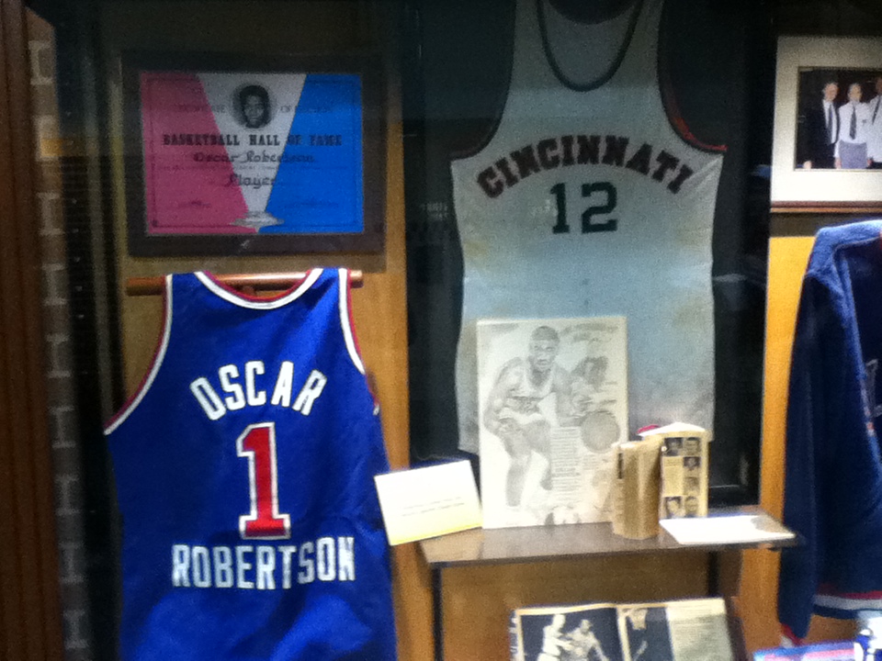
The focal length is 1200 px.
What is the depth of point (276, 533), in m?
1.919
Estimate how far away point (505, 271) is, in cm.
200.9
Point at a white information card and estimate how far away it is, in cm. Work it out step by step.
Location: (428, 501)
Edge pixels: (380, 509), (477, 493)
Size in the image = sqrt((477 - 380)^2 + (509 - 493)^2) = 98 px
Actual size ≈ 16.0 cm
Distance = focal length * actual size / size in the image = 1200 * 16.0 / 98 = 195.9 cm
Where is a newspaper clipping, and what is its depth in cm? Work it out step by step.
Location: (549, 418)
Edge pixels: (538, 524), (560, 319)
Size in the image = sqrt((560 - 538)^2 + (524 - 319)^2) = 206 px
Actual size ≈ 34.4 cm
Distance = focal length * actual size / size in the image = 1200 * 34.4 / 206 = 200.4 cm
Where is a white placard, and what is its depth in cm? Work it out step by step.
Location: (727, 530)
Edge pixels: (661, 526), (794, 533)
Size in the image = sqrt((794 - 661)^2 + (533 - 526)^2) = 133 px
Actual size ≈ 21.7 cm
Distance = focal length * actual size / size in the image = 1200 * 21.7 / 133 = 195.8 cm
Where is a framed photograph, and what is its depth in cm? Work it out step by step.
Location: (253, 153)
Edge pixels: (126, 151), (383, 157)
Size in the image = sqrt((383 - 126)^2 + (157 - 151)^2) = 257 px
Actual size ≈ 41.3 cm
Distance = focal length * actual size / size in the image = 1200 * 41.3 / 257 = 192.8 cm
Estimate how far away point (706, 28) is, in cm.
198.9
